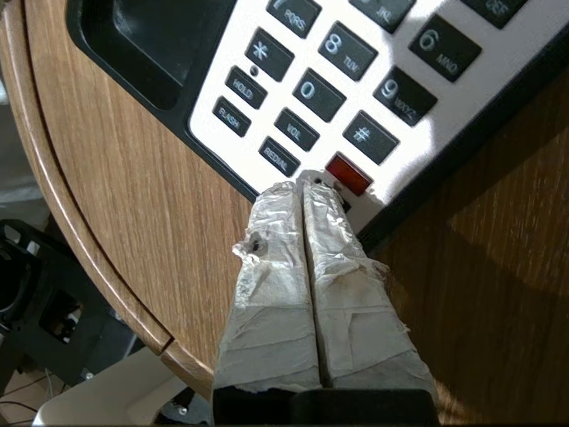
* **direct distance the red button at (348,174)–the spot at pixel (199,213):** 0.099 meters
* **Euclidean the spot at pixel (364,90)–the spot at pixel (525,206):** 0.076 meters
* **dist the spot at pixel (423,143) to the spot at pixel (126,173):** 0.160 meters
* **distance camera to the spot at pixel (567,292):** 0.150 meters
